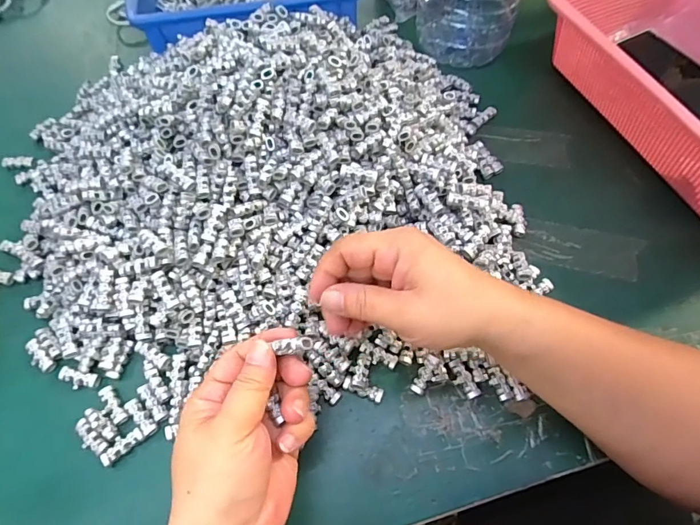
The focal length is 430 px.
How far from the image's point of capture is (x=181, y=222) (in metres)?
0.341

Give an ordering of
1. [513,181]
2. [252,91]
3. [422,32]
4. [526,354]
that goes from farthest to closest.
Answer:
[422,32]
[513,181]
[252,91]
[526,354]

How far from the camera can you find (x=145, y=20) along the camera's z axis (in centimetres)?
43.7

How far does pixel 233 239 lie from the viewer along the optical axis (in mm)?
340

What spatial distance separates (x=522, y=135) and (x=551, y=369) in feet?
0.890

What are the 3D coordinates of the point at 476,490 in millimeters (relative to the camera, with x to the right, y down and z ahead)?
(86, 155, 294)

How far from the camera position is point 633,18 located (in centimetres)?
47.5

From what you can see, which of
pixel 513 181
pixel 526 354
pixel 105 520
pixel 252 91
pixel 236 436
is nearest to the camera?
pixel 236 436

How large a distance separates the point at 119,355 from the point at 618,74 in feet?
1.555

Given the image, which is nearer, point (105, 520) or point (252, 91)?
point (105, 520)

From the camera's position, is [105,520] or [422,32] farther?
[422,32]

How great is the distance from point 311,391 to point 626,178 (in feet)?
1.136

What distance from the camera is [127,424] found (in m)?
0.313

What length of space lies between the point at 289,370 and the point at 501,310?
0.128m

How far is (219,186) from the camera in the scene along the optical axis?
34.2cm

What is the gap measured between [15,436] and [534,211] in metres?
0.454

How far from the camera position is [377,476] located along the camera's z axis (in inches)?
11.78

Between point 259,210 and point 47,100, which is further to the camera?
point 47,100

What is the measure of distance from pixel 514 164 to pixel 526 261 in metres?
0.115

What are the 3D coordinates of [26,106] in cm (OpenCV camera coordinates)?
(-36.1, -17.4, 48.3)

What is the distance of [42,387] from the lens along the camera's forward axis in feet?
1.080

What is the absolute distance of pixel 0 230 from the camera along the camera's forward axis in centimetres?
40.6

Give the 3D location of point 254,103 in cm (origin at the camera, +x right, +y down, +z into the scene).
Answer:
(-7.7, -12.9, 34.9)
